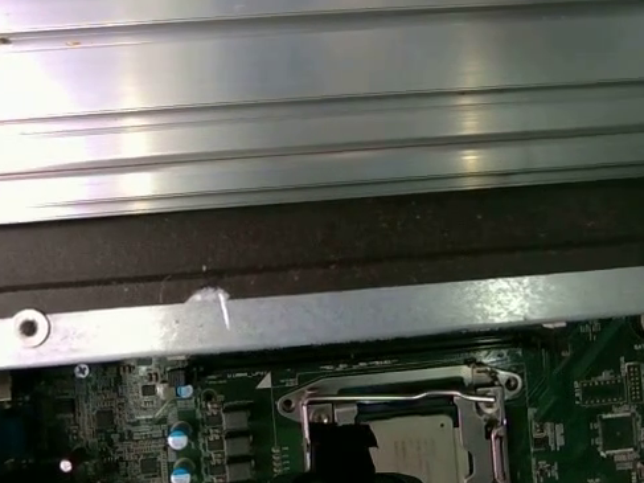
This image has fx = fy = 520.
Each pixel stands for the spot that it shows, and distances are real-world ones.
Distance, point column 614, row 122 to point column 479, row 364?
about 144 millimetres
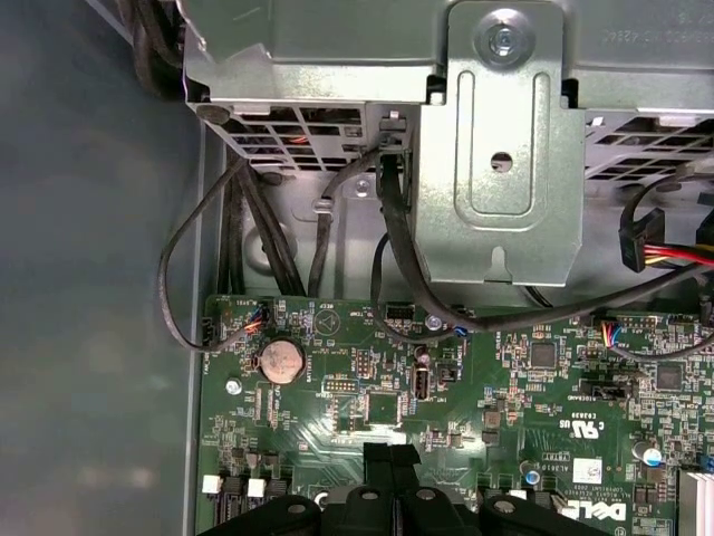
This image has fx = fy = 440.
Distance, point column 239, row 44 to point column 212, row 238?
about 130 millimetres
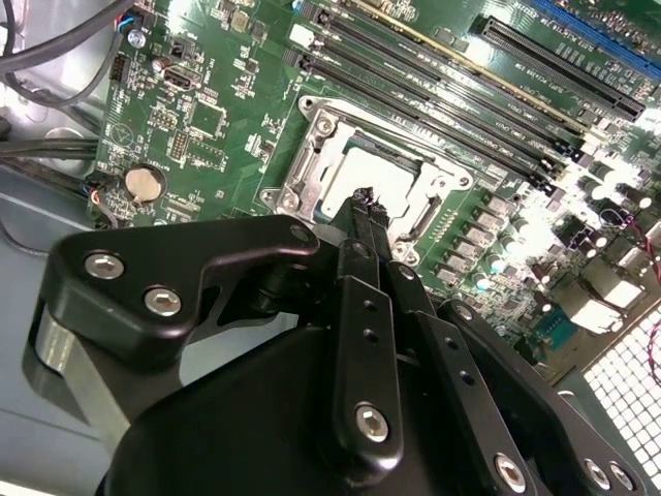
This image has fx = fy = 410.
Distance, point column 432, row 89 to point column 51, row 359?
about 188 millimetres
